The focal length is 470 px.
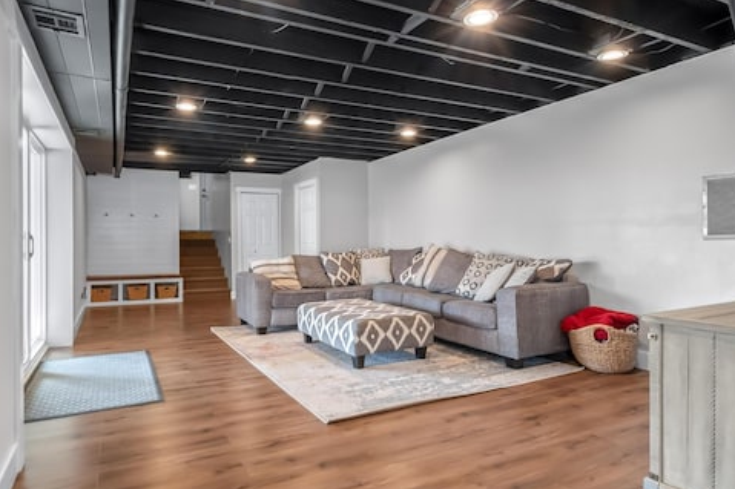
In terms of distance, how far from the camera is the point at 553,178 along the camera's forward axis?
4.48 m

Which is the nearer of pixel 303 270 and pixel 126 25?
pixel 126 25

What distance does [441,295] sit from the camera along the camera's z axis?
4792mm

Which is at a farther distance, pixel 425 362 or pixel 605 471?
pixel 425 362

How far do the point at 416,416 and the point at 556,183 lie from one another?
274 cm

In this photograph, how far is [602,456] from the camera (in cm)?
227

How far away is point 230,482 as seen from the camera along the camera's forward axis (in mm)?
1945

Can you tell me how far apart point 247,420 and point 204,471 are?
0.58 meters

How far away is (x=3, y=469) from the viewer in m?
1.75

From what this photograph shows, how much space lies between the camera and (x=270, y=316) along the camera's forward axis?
5011 mm

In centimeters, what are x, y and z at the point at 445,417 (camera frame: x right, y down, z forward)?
(44, 99, 270)

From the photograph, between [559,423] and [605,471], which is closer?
[605,471]

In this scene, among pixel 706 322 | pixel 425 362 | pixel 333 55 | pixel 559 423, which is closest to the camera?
pixel 706 322

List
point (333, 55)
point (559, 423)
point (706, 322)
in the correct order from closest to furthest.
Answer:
point (706, 322) < point (559, 423) < point (333, 55)

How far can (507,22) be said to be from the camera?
9.29ft

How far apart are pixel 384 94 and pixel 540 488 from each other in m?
3.30

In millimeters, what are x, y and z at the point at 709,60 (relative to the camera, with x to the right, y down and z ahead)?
(2300, -1241, 3340)

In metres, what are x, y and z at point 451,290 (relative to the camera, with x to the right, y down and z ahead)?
(0.86, 0.48, 4.90)

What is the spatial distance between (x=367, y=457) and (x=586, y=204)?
10.0ft

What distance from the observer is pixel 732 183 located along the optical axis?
3227 millimetres

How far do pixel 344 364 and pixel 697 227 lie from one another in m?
2.72

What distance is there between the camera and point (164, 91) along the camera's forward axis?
3698 millimetres

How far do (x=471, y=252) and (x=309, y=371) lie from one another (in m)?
2.62
